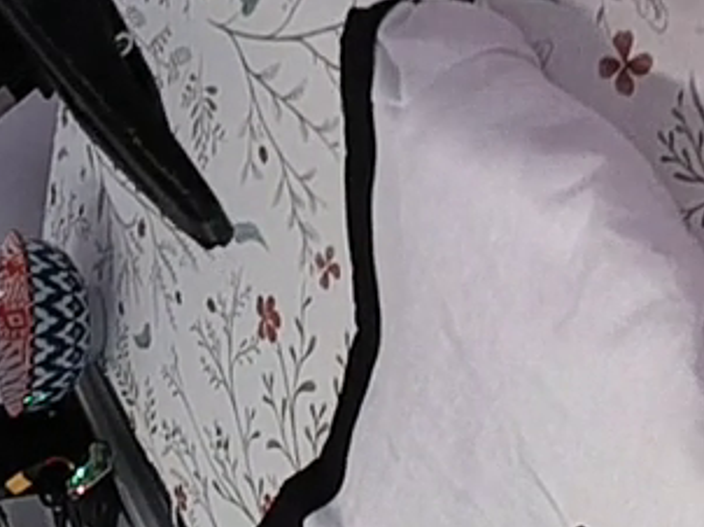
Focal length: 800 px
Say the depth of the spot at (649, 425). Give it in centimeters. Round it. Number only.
14
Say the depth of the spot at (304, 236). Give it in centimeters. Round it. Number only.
29
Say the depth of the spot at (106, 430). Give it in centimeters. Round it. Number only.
48
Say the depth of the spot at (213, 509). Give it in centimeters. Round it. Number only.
35
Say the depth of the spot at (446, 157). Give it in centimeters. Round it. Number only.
18
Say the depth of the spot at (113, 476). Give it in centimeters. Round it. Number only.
46
